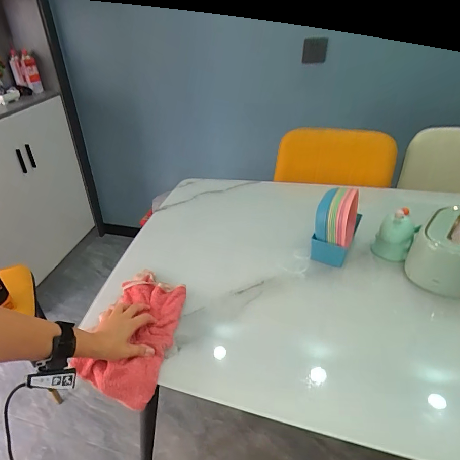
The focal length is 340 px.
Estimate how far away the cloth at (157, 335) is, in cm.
65.2
